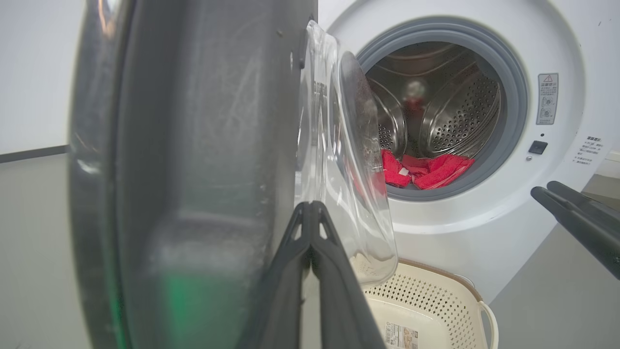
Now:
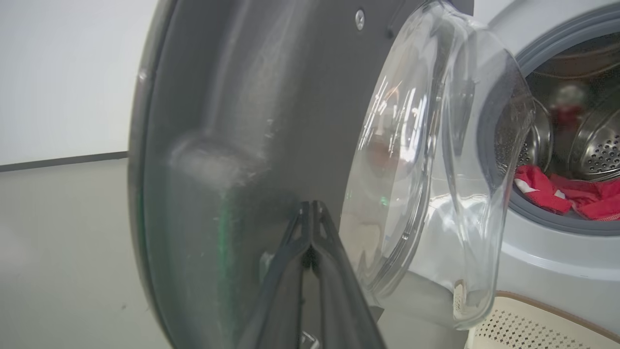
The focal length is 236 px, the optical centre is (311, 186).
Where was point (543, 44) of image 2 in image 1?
[373, 49]
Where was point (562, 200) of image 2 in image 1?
[403, 176]
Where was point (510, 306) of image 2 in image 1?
[379, 265]
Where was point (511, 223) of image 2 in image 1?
[371, 197]
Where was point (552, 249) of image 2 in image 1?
[401, 215]
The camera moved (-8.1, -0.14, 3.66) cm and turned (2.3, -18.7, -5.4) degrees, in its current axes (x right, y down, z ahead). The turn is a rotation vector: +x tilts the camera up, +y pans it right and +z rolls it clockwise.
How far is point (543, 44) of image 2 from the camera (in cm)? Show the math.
Match in image 1: (373, 49)
Lens distortion: too large to triangulate
Estimated depth ≈ 31.5 cm
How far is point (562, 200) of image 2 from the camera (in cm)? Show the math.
Match in image 1: (403, 176)
Lens distortion: too large to triangulate
Estimated depth ≈ 39.4 cm
